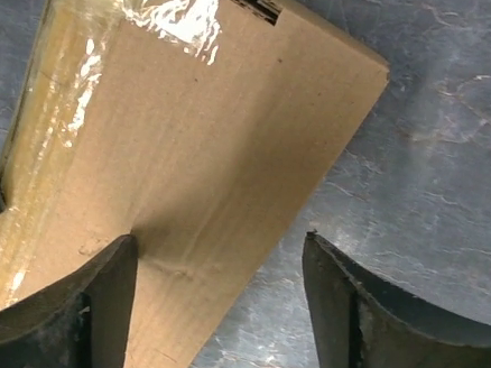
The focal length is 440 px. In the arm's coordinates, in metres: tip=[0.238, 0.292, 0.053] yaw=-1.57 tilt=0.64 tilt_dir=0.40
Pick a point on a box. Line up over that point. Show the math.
Box: at (190, 104)
Where the gripper would land: (220, 246)
Gap right in the image: about -0.006 m
Gap up in the image: about 0.048 m
Image right, in the arm's axes = (cos(yaw), sin(yaw)) = (cos(-1.57), sin(-1.57)) = (0.001, -1.000)
Image up, in the arm's axes = (-sin(yaw), cos(yaw)) = (1.000, 0.001)
Move = gap right * image right + gap up * image up = -0.006 * (0.001, -1.000) + 0.048 * (1.000, 0.001) = (0.048, 0.006) m
Goal = tip + move = (0.238, 0.292) + (0.048, 0.006) = (0.286, 0.298) m
Distance to move = sqrt(0.048^2 + 0.006^2) = 0.048 m
Already lined up (within 0.02 m)? 0.048 >= 0.02, so no
